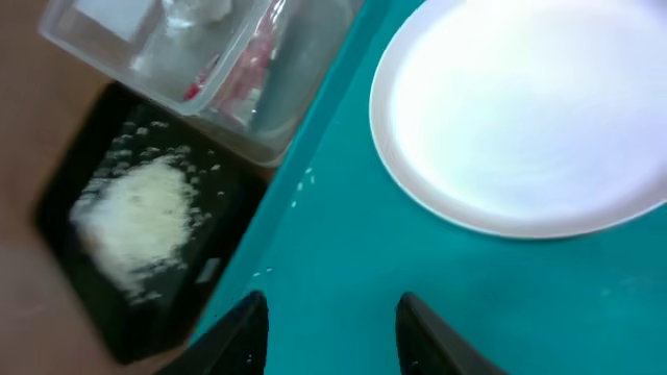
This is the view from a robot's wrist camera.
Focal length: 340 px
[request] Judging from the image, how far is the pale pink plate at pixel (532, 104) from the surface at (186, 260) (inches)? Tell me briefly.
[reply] That's roughly 11.9 inches.
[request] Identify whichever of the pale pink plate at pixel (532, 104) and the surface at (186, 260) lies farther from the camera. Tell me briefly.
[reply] It's the surface at (186, 260).
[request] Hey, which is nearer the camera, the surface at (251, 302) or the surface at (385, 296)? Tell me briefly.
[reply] The surface at (251, 302), by the look of it.
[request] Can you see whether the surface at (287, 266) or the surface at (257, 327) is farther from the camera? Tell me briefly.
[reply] the surface at (287, 266)
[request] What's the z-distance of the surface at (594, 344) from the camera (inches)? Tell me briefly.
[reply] Roughly 6.5 inches.
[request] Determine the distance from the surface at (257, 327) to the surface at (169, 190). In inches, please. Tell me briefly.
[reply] It's about 11.9 inches.
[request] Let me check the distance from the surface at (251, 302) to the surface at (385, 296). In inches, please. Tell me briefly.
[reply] Best guess: 6.1 inches.
